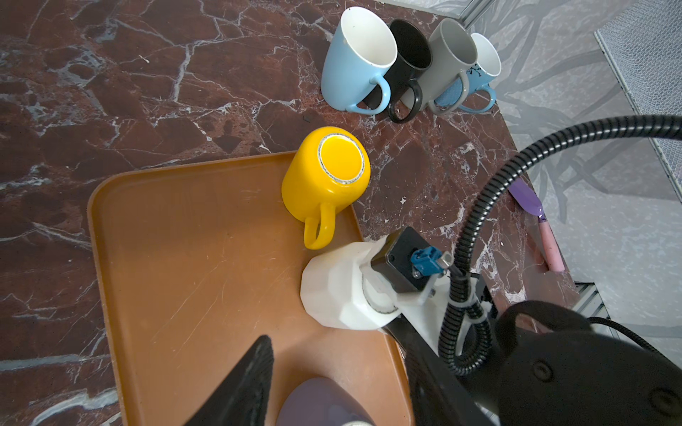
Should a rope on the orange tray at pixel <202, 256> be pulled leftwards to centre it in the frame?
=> No
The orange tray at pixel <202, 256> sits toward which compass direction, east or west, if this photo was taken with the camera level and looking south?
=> East
